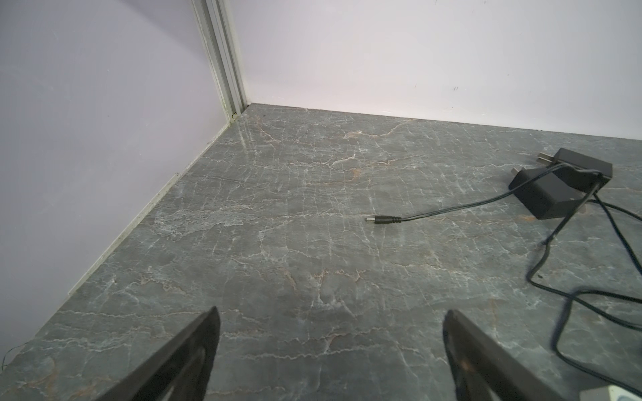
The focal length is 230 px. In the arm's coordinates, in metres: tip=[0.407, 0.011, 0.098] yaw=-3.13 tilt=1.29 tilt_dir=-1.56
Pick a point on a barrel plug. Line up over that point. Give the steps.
Barrel plug: pixel (382, 220)
Where the gripper would land: (323, 378)
Gap right in the image ≈ 0.062 m
Gap up in the image ≈ 0.124 m
Image right, in the arm's axes = (cos(yaw), sin(yaw)) = (cos(-3.13), sin(-3.13)) = (-1.000, -0.012)
Image up, in the arm's axes = (-sin(yaw), cos(yaw)) = (0.012, -1.000)
Move = gap right · image right + gap up · image up = 0.062 · (-1.000, -0.012) + 0.124 · (0.012, -1.000) = (-0.061, -0.125) m
Target = tip + move = (0.407, 0.011) + (-0.061, -0.125) = (0.346, -0.114) m
Length of the move = √((-0.061)² + (-0.125)²) = 0.139 m
Lined up to begin with (within 0.02 m)? 0.139 ≥ 0.02, so no
